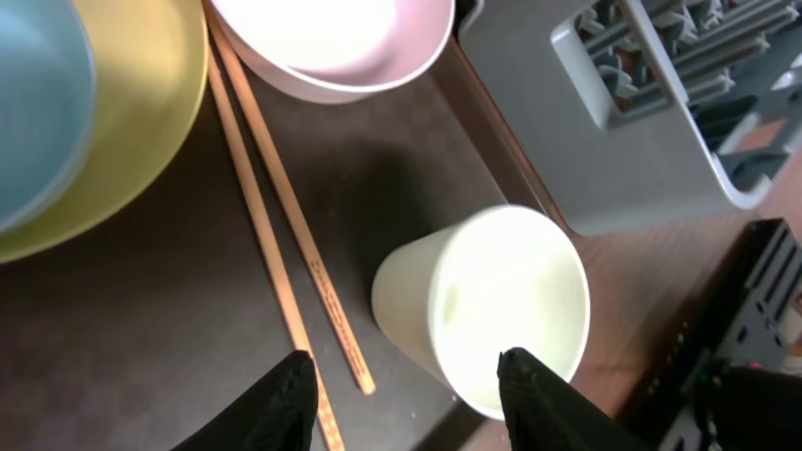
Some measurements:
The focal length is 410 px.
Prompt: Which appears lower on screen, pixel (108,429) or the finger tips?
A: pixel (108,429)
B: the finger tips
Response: A

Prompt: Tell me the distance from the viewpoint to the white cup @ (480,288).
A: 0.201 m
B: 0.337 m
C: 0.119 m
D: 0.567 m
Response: A

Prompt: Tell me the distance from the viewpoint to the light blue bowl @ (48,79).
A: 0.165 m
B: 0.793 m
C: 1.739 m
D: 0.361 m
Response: A

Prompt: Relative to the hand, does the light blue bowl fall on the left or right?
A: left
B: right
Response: A

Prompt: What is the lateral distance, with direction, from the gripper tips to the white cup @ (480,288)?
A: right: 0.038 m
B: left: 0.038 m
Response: A

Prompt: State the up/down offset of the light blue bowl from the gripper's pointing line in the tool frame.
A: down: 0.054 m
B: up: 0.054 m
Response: B

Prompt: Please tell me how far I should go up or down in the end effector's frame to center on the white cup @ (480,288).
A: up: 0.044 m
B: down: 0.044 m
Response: B

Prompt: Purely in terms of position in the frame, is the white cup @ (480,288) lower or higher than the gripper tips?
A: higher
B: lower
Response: A

